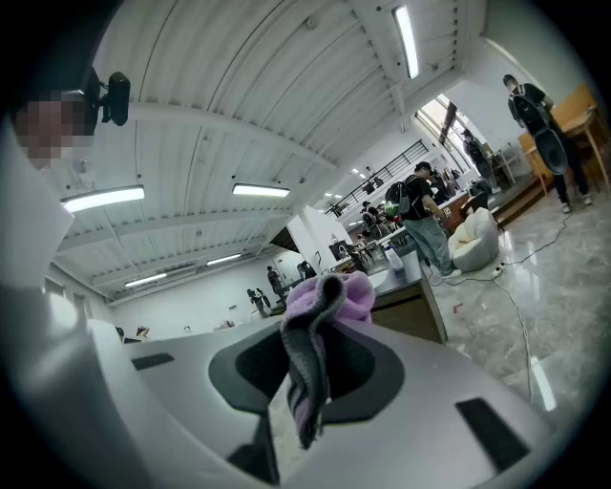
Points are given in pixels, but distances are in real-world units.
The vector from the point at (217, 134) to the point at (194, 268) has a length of 4.4 m.
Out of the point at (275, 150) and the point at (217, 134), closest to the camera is the point at (217, 134).
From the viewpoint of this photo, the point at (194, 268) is 4.0 m away.
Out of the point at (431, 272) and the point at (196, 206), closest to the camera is the point at (431, 272).
